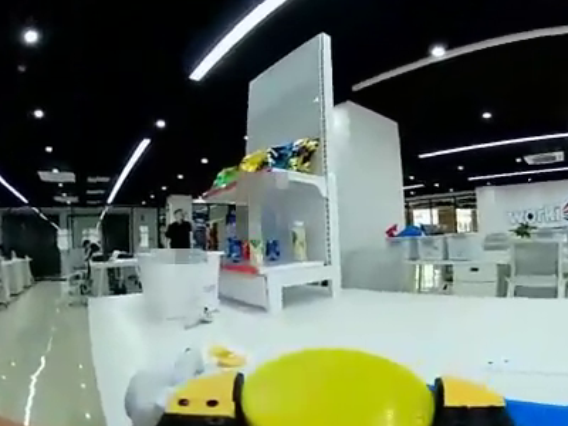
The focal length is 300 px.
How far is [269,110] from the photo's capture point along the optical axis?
1.712 m

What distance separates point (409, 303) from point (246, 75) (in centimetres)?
299.7

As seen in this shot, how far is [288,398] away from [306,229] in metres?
1.283

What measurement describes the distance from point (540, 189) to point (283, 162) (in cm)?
693.4

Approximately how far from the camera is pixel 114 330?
814 mm

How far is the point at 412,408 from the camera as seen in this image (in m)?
0.072

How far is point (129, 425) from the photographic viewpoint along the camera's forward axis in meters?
0.325

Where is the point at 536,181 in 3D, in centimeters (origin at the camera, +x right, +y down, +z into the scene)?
(573.5, -87.2, 508.8)

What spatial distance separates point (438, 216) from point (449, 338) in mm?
5262

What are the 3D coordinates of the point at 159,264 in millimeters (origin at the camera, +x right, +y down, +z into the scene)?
(-444, 172, 981)

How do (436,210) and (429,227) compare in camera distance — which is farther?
(436,210)

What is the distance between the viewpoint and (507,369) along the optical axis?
371mm

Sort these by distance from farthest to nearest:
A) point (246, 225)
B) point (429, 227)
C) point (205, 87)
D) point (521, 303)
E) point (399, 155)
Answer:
point (399, 155)
point (205, 87)
point (429, 227)
point (246, 225)
point (521, 303)

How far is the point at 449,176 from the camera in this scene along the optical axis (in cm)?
520.2

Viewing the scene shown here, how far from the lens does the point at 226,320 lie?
97.5 centimetres

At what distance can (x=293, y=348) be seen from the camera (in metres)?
0.666

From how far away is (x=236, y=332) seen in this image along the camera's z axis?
825 mm

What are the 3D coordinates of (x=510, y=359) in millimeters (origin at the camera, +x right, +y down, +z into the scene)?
(427, 286, 403)

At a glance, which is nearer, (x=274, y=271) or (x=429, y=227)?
(x=274, y=271)

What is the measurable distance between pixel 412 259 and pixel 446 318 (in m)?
2.012

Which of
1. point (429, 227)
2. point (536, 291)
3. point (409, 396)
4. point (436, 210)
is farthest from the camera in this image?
point (436, 210)

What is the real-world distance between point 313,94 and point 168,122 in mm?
3213

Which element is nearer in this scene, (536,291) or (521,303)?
(521,303)
